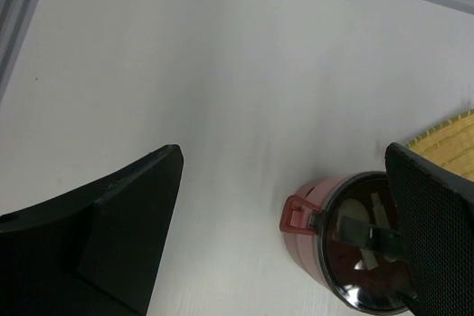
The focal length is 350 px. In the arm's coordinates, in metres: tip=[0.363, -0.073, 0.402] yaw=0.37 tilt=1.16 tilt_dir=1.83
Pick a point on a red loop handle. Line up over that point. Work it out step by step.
Red loop handle: at (295, 203)
Where the gripper would land: (217, 189)
Error right in the image ≈ 0.071 m
Error up in the image ≈ -0.020 m
Image right, in the arm's axes = (cos(yaw), sin(yaw)) = (cos(0.37), sin(0.37)) = (0.932, 0.362)
Image up, in the arm's axes = (-sin(yaw), cos(yaw)) = (-0.362, 0.932)
Move = error right * image right + error up * image up = 0.071 * (0.932, 0.362) + (-0.020) * (-0.362, 0.932) = (0.073, 0.007) m
New position = tip + move = (0.363, -0.073) + (0.073, 0.007) = (0.436, -0.066) m
Distance to move = sqrt(0.073^2 + 0.007^2) = 0.073 m
Lined up to begin with (within 0.02 m)? 0.073 >= 0.02, so no
